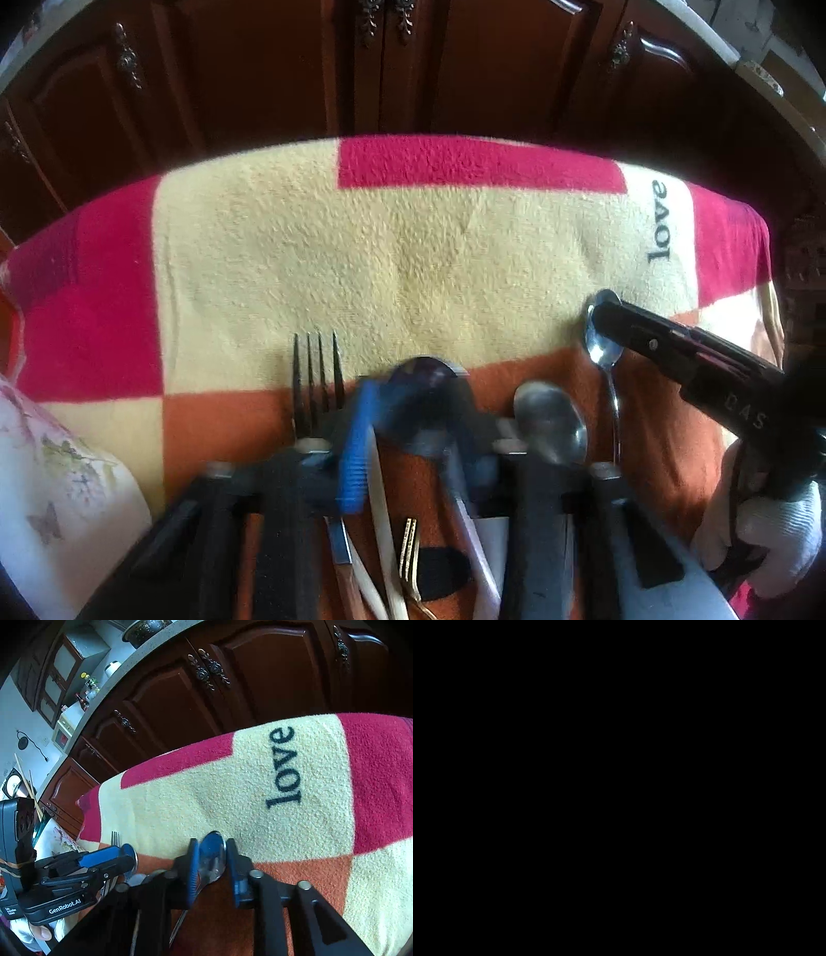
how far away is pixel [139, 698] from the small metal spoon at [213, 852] 0.609 meters
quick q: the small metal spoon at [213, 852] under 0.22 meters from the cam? yes
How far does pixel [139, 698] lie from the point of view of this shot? 0.461 meters
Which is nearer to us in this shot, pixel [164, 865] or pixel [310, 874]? pixel [310, 874]
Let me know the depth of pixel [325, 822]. 0.080 meters
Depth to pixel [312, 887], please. 0.063 meters
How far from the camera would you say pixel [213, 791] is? 0.126 meters
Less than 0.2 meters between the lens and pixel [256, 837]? yes
